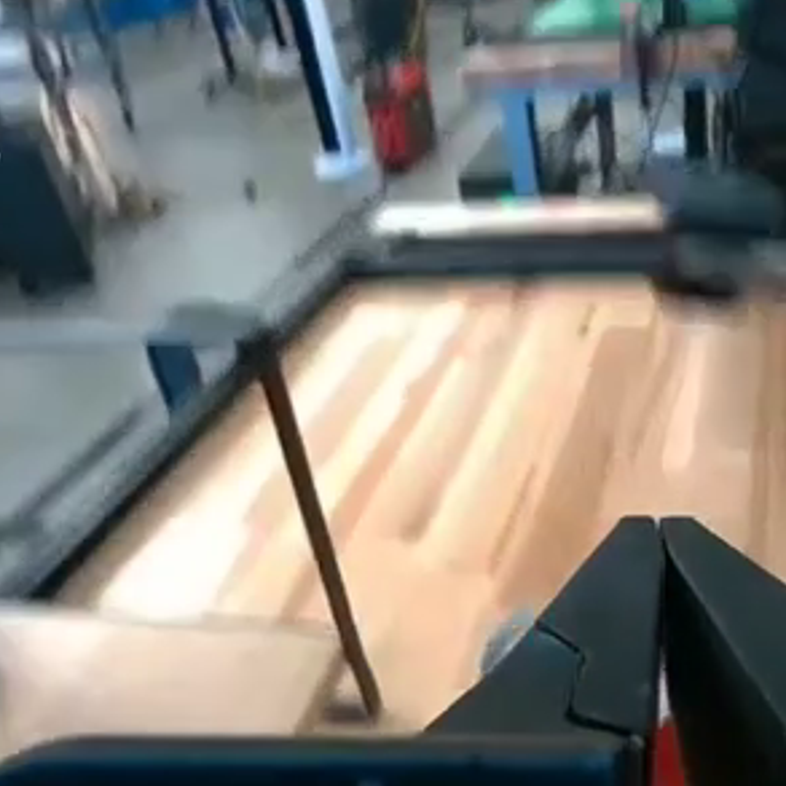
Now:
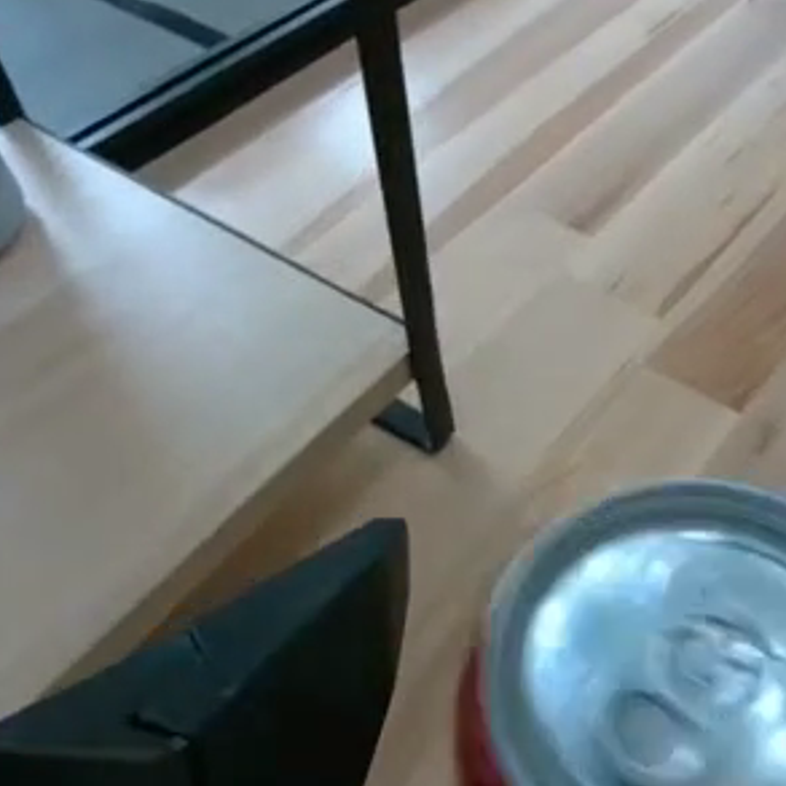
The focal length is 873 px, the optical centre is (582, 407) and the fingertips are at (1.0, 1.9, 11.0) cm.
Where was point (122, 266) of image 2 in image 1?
[88, 677]
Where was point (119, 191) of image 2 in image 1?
[60, 627]
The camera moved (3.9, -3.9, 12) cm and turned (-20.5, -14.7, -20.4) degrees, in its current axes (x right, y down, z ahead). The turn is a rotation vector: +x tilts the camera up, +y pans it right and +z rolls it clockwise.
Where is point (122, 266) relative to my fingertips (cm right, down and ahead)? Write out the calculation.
Match in image 1: (88, 677)
Lens distortion: small
Without the rotation = (88, 677) rotated by (20.5, 14.7, 20.4) degrees = (351, 221)
Disparity in x = 351 - 122 = 229 px
Pixels from centre = 351 - 582 = -231 px
Depth = (focal length · move right - pixels from centre · move ahead) / disparity = (873 · 3.9 - (-231) · 12) / 229 = (3404.7 - (-2772)) / 229 = 6176.7 / 229 = 27.0 cm
Right of the camera = (x - centre x) · depth / focal length = (122 - 582) · 27.0 / 873 = -14.2 cm
Down from the camera = (y - centre y) · depth / focal length = (266 - 407) · 27.0 / 873 = -4.4 cm
Offset = (right, down, depth) - fingertips = (-14.2, -4.4, 27.0) - (1.0, 1.9, 11.0) = (-15.2, -6.3, 16.0) cm
Is that point where the fingertips would close? no
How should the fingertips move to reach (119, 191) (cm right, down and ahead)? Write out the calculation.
Match in image 1: (60, 627)
Lens distortion: small
Without the rotation = (60, 627) rotated by (20.5, 14.7, 20.4) degrees = (338, 169)
Disparity in x = 338 - 119 = 219 px
Pixels from centre = 338 - 582 = -244 px
Depth = (focal length · move right - pixels from centre · move ahead) / disparity = (873 · 3.9 - (-244) · 12) / 219 = (3404.7 - (-2928)) / 219 = 6332.7 / 219 = 28.9 cm
Right of the camera ≈ -15.5 cm
Down from the camera ≈ -7.2 cm
Offset = (right, down, depth) - fingertips = (-15.5, -7.2, 28.9) - (1.0, 1.9, 11.0) = (-16.5, -9.1, 17.9) cm
Is that point where the fingertips would close? no
